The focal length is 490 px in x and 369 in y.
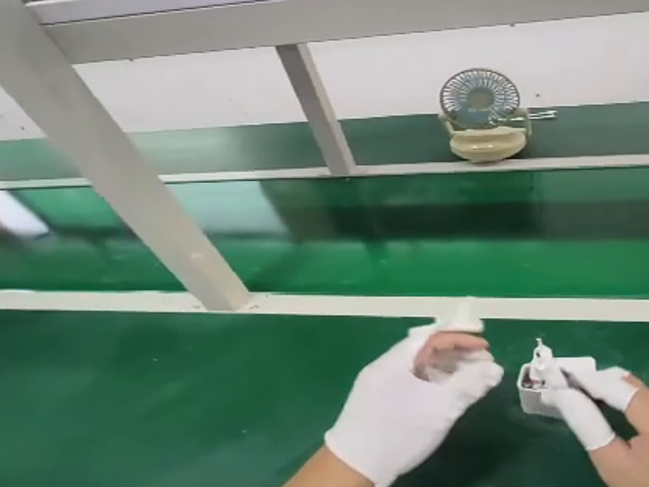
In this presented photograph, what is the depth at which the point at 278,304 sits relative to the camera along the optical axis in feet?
2.173

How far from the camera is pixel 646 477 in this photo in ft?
0.873

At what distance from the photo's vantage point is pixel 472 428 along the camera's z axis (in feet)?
1.419

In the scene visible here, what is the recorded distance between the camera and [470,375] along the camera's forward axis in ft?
1.018

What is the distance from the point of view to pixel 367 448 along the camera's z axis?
320 mm
